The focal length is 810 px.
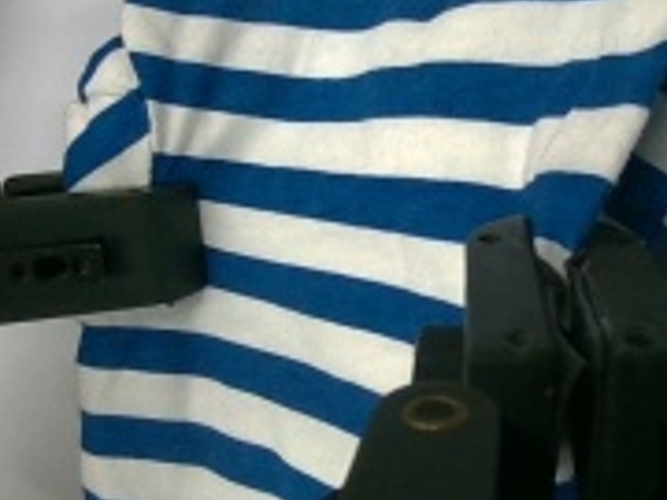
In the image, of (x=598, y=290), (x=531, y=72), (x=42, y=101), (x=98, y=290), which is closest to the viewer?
(x=598, y=290)

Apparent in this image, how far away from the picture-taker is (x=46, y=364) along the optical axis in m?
0.287

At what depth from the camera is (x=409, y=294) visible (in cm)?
13.0

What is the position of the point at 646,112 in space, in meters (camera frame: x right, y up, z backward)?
(0.036, 0.016, -0.089)

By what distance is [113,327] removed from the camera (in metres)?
0.178

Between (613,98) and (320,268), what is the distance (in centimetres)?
6.9

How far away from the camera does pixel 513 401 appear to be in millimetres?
74

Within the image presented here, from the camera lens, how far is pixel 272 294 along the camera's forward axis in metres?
0.157

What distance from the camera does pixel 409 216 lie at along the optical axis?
5.16 inches

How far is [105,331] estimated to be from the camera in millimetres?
179

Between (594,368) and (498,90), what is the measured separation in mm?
52

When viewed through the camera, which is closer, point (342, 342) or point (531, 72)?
point (531, 72)

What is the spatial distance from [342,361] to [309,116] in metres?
0.049

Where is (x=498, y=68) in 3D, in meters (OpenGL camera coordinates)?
(0.024, 0.026, -0.114)

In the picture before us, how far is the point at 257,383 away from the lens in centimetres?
15.8

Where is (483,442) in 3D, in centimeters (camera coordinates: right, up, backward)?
(1.2, -1.6, -6.5)

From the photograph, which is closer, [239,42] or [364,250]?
[364,250]

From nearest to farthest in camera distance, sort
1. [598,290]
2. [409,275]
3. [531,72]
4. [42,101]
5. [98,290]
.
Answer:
[598,290], [531,72], [409,275], [98,290], [42,101]

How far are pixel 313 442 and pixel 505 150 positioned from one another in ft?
0.208

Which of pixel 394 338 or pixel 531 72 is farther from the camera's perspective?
pixel 394 338

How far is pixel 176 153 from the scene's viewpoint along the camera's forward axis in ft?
0.567

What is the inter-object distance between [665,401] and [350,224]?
0.263ft

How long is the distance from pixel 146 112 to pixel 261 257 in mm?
39
